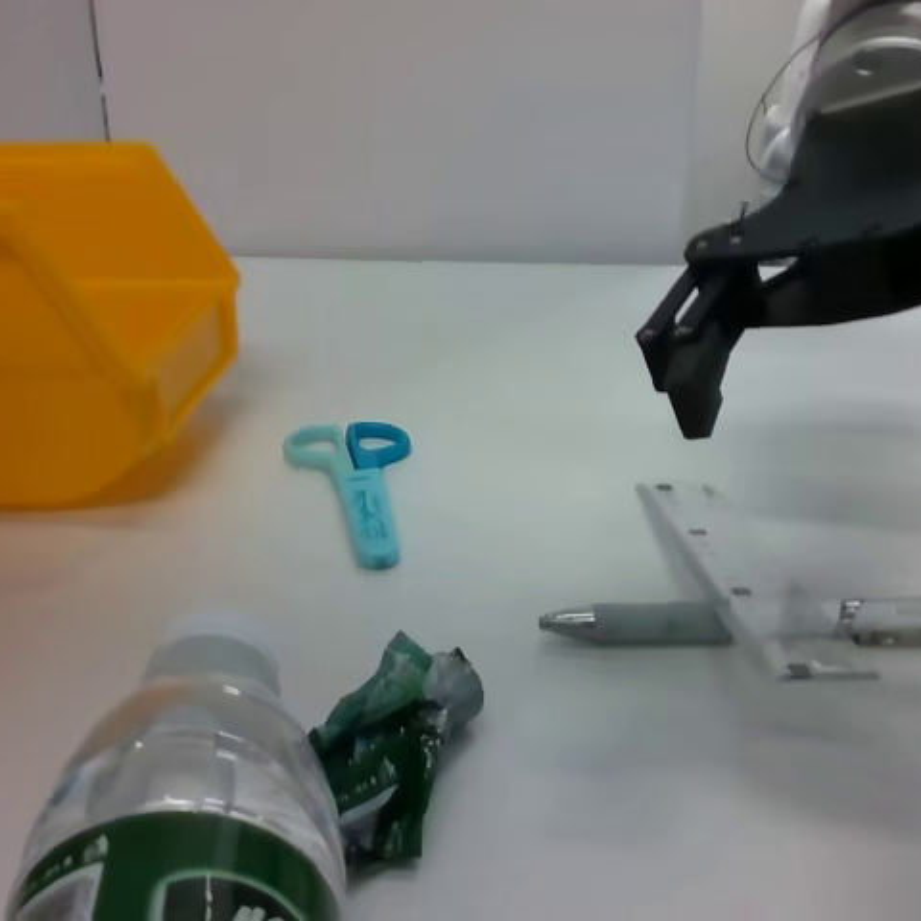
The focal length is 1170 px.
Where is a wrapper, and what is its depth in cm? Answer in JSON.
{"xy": [394, 739], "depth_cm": 27.8}
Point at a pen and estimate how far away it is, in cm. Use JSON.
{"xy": [662, 624], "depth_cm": 35.0}
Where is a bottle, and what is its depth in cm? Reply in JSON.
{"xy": [192, 806], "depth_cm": 20.6}
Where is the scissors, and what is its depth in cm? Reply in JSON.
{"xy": [359, 490], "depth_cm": 44.5}
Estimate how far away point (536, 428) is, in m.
0.521
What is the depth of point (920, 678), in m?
0.334
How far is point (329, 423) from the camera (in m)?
0.538
